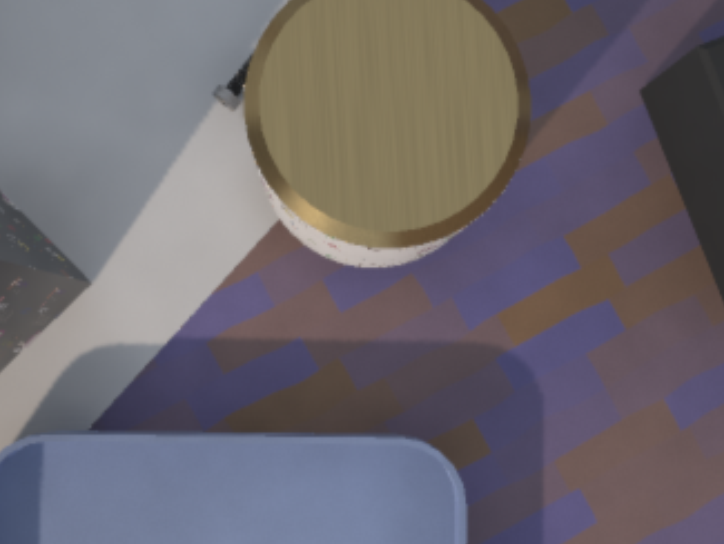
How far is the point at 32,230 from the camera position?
46.6cm

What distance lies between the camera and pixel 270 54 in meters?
0.383

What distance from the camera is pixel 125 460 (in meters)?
0.484

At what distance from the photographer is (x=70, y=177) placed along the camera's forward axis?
490 millimetres

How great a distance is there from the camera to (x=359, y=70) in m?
0.384
